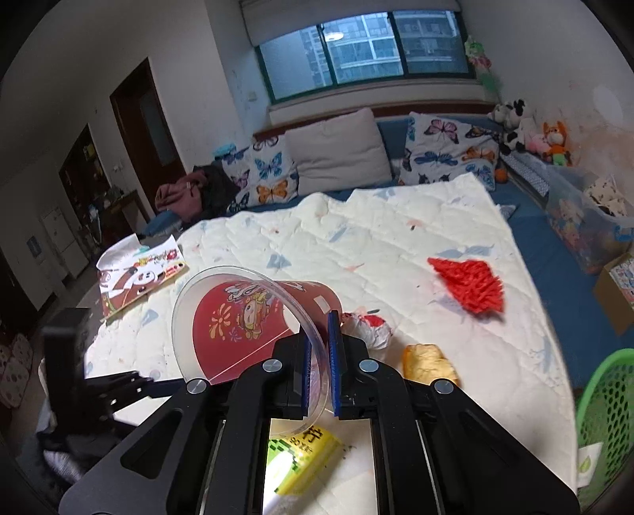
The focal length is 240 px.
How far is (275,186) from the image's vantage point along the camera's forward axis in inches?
61.19

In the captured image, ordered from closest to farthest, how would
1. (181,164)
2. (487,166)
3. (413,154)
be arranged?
(487,166)
(413,154)
(181,164)

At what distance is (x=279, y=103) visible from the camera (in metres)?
2.088

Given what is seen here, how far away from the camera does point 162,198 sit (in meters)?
1.488

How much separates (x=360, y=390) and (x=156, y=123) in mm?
3163

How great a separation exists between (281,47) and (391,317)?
265.0cm

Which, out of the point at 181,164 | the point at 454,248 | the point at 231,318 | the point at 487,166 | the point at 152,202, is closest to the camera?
the point at 231,318

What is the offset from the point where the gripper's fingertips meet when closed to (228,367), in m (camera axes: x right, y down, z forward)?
(-0.060, 0.037, 0.011)

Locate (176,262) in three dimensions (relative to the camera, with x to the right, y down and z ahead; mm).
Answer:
(-337, 15, 506)

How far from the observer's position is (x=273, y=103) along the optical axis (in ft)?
6.943

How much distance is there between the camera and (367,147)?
133.5 cm

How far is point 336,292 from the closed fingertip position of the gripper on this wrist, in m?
0.190

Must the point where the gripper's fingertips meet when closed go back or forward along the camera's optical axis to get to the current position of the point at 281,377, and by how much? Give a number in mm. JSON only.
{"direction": "back", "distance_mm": 56}

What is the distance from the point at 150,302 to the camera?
16.18 inches

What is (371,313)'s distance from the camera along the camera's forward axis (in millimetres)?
274

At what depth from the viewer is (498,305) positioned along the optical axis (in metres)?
0.194

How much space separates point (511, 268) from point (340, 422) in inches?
11.22

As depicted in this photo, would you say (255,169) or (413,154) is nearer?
(413,154)

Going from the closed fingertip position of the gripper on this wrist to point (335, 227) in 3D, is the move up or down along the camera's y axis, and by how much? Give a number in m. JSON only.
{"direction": "up", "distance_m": 0.088}

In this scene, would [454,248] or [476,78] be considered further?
[476,78]

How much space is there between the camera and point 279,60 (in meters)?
1.850

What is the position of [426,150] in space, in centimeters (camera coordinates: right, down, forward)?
(61.9, -61.2, 122.4)

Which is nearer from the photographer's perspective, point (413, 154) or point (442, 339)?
point (442, 339)

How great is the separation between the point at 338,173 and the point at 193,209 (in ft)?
3.394

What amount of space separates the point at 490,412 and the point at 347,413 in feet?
0.599

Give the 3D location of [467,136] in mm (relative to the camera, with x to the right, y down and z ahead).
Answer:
(861, -693, 1105)

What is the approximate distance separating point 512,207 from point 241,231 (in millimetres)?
1118
